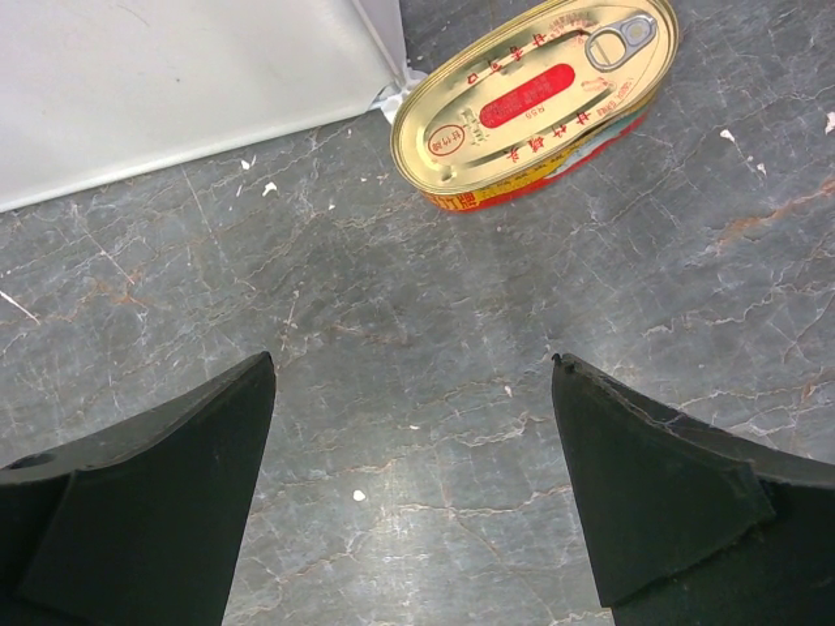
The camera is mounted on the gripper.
Operator: Tell me the sideways offset of the oval tin near column 557, row 84 relative to the end effector. I need it in cm.
Robot: right by 7.2
Operator: What forward distance along the approach axis separates the fingertips from the oval tin near column 557, row 84? I need it in cm. Leave out the unit.
Robot: 16.5
